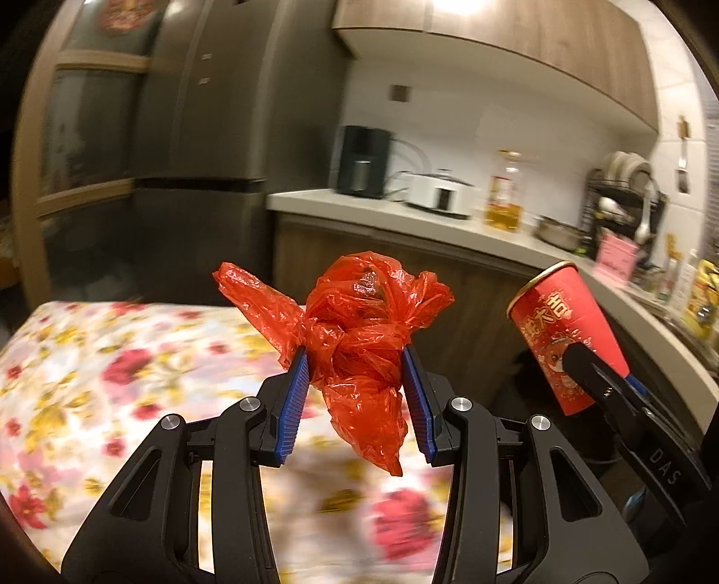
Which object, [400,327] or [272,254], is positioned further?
[272,254]

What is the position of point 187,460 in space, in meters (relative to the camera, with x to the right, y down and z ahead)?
(-0.046, 0.048, 0.053)

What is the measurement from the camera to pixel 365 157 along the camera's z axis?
3.289 feet

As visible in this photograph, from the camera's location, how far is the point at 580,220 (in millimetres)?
1036

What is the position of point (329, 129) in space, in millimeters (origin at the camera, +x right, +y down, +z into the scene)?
(-124, -709, 1094)

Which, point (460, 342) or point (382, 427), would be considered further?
point (460, 342)

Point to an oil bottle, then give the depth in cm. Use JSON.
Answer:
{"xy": [506, 198], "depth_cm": 93.5}

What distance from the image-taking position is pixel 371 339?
10.5 centimetres

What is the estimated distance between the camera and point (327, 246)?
0.851m

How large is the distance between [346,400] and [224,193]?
0.806m

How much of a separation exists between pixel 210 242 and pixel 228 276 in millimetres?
791

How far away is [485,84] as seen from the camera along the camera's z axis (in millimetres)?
941

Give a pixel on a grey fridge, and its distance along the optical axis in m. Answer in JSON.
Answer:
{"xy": [198, 148], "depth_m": 0.689}

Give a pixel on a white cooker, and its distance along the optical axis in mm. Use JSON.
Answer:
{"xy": [438, 193], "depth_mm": 914}

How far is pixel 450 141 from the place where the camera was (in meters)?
1.103

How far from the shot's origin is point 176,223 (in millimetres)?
811

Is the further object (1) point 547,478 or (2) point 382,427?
(2) point 382,427

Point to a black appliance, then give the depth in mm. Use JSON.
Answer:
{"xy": [364, 162], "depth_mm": 987}

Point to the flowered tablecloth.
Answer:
(113, 382)

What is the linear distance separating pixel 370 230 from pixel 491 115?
90.7 cm

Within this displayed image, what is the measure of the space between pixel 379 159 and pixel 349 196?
0.197m

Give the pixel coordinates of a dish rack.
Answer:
(629, 198)

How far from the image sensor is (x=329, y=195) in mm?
958
